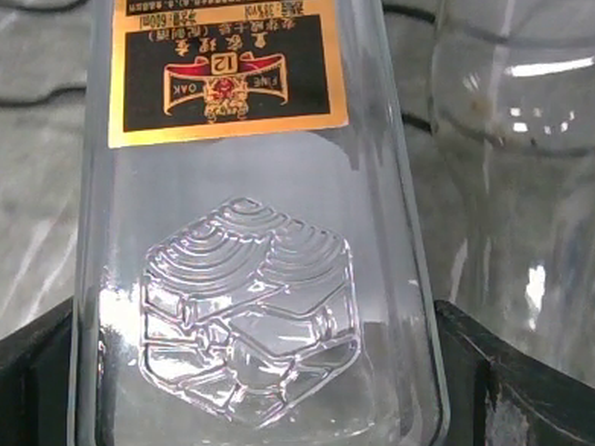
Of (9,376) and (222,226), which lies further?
(222,226)

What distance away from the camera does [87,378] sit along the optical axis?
109mm

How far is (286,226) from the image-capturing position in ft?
0.38

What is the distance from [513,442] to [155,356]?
0.187ft

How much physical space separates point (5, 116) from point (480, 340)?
210mm

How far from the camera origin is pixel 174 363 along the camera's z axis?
0.11 m

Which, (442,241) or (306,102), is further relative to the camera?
(442,241)

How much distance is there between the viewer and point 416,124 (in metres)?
0.22

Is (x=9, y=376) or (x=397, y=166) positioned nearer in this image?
(x=9, y=376)

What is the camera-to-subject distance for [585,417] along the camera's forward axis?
0.08m

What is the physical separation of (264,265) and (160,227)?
20 millimetres

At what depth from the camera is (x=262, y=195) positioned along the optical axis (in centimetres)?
11.9

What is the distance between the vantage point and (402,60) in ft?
0.74

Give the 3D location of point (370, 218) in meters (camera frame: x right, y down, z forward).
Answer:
(0.013, -0.001, 0.118)

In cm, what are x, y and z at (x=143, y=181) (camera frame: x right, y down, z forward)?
(-2.8, -0.7, 12.0)

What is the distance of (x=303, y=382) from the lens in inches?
4.25

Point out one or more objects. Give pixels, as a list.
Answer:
- clear neighbour (554, 52)

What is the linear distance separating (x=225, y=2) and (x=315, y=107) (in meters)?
0.03
